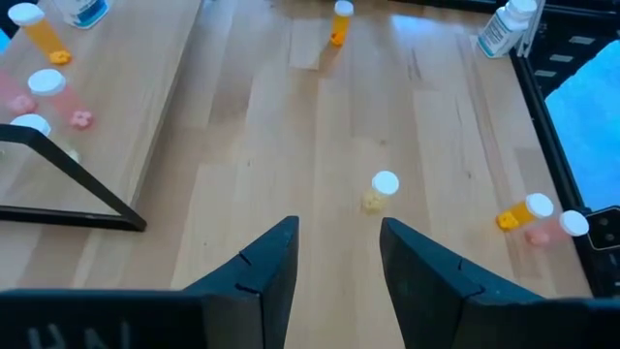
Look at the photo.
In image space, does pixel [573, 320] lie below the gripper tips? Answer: Yes.
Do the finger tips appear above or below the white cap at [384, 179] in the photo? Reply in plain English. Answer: The finger tips appear below the white cap at [384, 179] in the photo.
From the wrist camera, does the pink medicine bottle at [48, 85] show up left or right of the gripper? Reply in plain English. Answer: From the hand's current position, the pink medicine bottle at [48, 85] is to the left.
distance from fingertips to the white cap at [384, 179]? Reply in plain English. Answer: Measured at the fingertips, my distance to the white cap at [384, 179] is 23cm.
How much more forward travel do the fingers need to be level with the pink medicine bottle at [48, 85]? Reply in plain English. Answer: The approach depth from the fingertips to the pink medicine bottle at [48, 85] is about 19cm.
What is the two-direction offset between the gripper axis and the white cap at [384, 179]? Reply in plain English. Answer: The alignment correction needed for the white cap at [384, 179] in the gripper's frame is 6cm right and 6cm down.
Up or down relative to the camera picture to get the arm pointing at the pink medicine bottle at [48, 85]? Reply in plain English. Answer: Pointing the TCP at the pink medicine bottle at [48, 85] means moving it in the image up.
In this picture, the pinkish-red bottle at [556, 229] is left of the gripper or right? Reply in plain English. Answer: Relative to my fingers, the pinkish-red bottle at [556, 229] is on my right.
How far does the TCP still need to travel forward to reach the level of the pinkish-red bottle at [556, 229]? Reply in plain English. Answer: To be level with the pinkish-red bottle at [556, 229], the gripper must still advance 21cm.
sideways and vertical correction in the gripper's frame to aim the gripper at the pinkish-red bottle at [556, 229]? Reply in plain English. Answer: In the end effector's frame, pointing the fingers straight at the pinkish-red bottle at [556, 229] calls for a shift of 26cm right and 12cm down.
